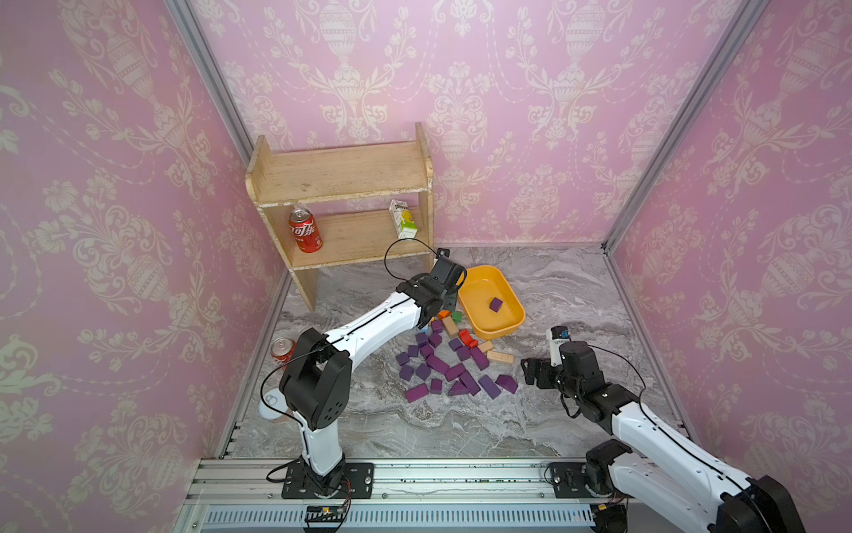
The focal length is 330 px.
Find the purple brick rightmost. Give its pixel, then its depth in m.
(507, 382), 0.880 m
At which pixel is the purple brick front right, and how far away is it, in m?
(492, 389), 0.887 m
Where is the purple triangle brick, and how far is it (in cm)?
(458, 388), 87.1 cm
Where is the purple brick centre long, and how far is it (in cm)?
(437, 364), 92.4 cm
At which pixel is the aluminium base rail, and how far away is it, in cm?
(410, 495), 74.1 cm
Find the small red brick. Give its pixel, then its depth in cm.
(464, 335), 98.1 cm
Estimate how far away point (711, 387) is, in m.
0.819
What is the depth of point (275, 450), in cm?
80.1
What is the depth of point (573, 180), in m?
1.049
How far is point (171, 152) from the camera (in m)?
0.704
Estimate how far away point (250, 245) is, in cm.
100.3
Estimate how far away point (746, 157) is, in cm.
72.9
